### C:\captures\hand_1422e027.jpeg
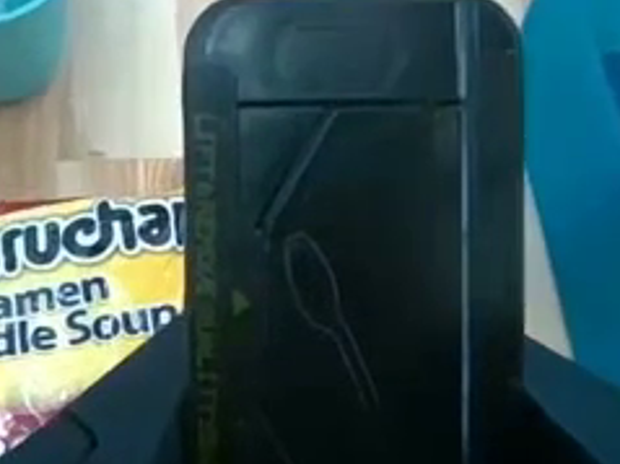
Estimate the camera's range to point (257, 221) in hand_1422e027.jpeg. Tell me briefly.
Approximately 7.4 centimetres.
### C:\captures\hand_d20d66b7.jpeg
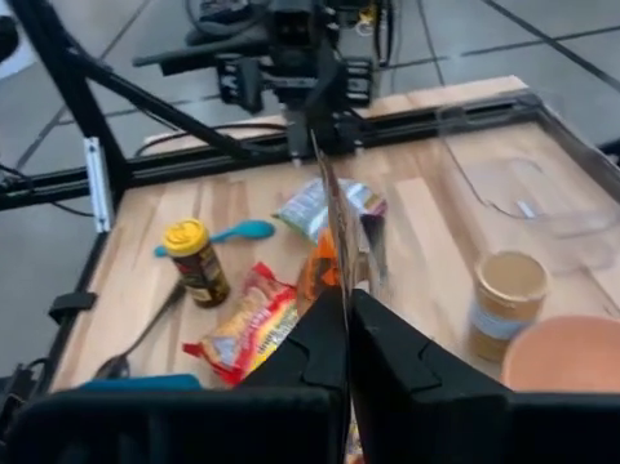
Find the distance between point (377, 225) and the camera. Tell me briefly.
Depth: 47.1 centimetres.
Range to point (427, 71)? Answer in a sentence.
The camera is 288.8 centimetres from point (427, 71).
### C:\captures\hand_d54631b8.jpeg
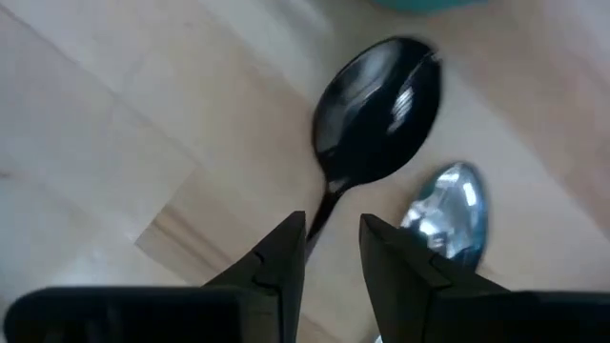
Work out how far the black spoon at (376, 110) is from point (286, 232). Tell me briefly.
About 5.2 centimetres apart.
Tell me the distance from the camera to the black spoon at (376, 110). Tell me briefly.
Somewhere near 10.6 centimetres.
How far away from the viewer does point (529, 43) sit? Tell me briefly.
Approximately 11.1 centimetres.
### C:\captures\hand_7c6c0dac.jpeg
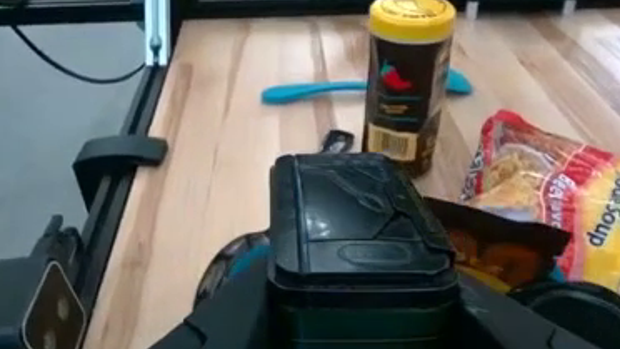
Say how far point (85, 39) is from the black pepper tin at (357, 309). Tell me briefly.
267.0 centimetres
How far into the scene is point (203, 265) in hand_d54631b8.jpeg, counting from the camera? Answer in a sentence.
That's 12.4 centimetres.
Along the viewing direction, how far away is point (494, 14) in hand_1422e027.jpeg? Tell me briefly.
Roughly 7.7 centimetres from the viewpoint.
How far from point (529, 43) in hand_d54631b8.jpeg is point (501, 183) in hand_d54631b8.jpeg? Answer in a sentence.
The distance is about 5.3 centimetres.
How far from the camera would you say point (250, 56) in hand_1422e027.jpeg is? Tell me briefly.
Close to 7.5 centimetres.
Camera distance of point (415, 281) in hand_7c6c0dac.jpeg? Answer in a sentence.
The depth is 8.4 centimetres.
